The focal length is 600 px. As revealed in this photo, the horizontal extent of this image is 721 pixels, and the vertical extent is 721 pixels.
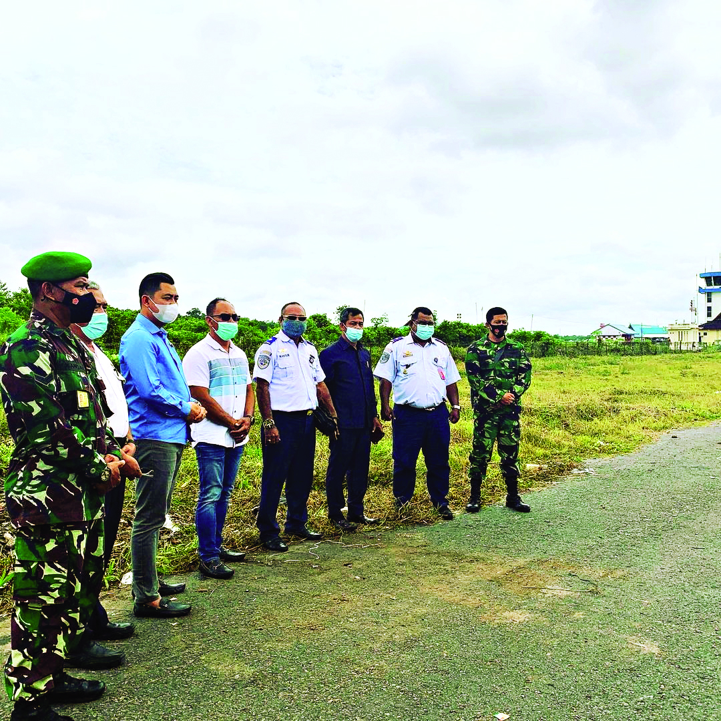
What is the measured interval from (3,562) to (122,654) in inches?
71.0

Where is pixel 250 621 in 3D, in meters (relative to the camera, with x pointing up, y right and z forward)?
(-1.45, -0.61, 3.32)

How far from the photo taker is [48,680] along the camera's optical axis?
2330mm

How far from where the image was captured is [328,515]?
18.1 ft

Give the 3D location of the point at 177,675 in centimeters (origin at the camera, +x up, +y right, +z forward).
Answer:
(-144, -84, 274)

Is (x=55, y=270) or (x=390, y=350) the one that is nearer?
(x=55, y=270)

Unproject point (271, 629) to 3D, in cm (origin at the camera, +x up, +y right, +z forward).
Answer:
(-145, -48, 321)

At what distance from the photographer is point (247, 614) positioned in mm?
3406

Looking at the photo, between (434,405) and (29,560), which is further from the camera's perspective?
(434,405)

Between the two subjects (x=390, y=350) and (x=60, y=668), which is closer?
(x=60, y=668)

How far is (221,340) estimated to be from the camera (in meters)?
4.31

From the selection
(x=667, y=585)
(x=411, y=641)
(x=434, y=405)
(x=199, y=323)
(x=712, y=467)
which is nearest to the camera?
(x=411, y=641)

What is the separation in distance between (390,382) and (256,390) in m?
1.57

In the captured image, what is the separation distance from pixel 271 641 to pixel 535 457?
5813 mm

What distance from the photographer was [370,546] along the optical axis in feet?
15.5

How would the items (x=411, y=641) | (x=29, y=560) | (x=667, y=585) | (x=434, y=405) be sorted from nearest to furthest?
(x=29, y=560), (x=411, y=641), (x=667, y=585), (x=434, y=405)

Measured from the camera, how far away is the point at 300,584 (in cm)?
389

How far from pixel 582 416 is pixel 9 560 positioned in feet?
32.7

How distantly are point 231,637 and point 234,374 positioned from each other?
1.76 meters

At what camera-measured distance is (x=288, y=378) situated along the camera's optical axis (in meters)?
4.85

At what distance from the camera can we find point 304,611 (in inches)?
136

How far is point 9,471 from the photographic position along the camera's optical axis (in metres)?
2.47

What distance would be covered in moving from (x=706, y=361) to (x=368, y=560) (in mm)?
31986
